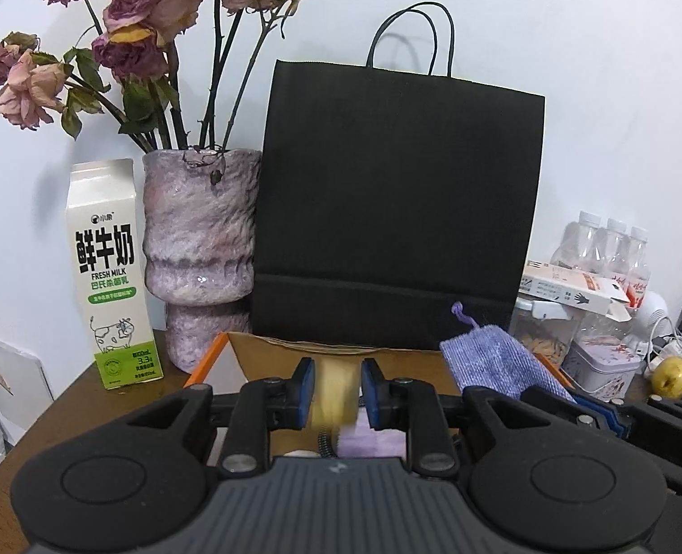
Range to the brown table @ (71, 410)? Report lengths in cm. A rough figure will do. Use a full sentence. The range from the camera to the brown table @ (71, 410) is 24 cm.
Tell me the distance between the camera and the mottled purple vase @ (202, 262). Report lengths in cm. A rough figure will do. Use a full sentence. Looking through the camera, the mottled purple vase @ (202, 262) is about 28 cm away.
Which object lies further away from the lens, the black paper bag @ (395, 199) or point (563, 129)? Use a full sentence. Of the black paper bag @ (395, 199) and point (563, 129), the more distant from the viewpoint is point (563, 129).
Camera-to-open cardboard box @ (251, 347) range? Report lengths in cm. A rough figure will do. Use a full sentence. The range from the camera to the open cardboard box @ (251, 347) is 30 cm.
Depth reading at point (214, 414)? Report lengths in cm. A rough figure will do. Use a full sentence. From where the picture was taken, point (214, 414) is about 9 cm away.
